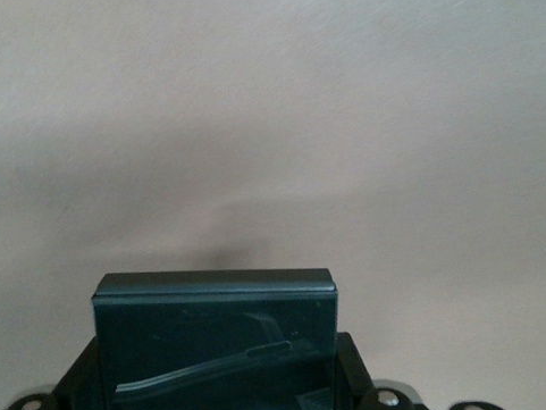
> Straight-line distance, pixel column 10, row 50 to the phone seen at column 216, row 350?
5.7 inches
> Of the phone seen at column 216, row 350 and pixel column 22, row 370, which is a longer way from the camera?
pixel column 22, row 370
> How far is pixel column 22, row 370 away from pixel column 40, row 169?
4.0 inches
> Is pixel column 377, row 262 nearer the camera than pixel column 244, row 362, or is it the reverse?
pixel column 244, row 362
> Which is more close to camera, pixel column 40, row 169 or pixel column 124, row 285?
pixel column 124, row 285
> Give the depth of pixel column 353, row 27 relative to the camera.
7.1 inches
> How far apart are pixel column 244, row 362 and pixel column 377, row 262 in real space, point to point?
4.0 inches
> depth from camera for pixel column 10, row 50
6.7 inches
